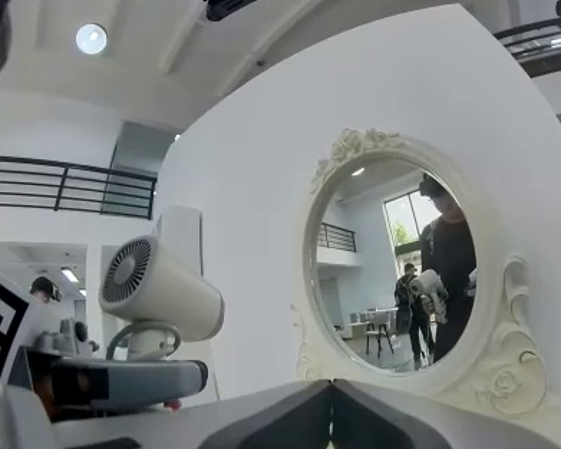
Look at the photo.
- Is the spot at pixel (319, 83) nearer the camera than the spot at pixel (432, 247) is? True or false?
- false
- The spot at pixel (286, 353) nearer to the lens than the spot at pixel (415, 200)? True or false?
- false
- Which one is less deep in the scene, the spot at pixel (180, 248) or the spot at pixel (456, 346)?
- the spot at pixel (456, 346)
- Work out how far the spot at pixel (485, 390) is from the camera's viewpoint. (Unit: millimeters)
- 205 millimetres
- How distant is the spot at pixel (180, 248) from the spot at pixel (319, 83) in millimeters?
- 1183 millimetres
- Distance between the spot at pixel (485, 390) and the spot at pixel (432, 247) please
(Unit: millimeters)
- 330 millimetres
